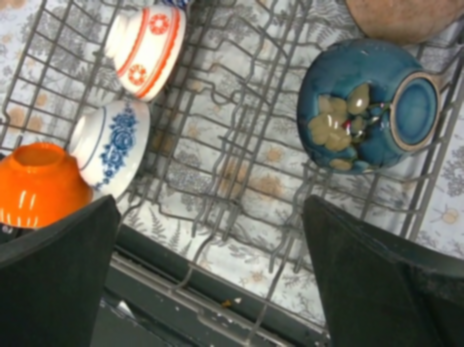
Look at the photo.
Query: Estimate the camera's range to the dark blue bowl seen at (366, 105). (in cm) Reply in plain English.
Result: The distance between the lens and the dark blue bowl seen at (366, 105) is 25.3 centimetres.
